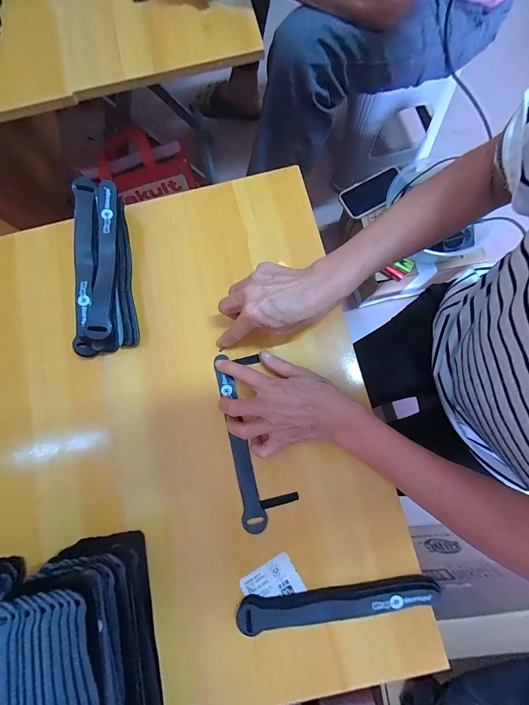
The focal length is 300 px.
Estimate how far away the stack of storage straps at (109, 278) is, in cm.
36.8
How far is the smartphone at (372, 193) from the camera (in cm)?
73.7
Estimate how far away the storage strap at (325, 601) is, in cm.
29.8
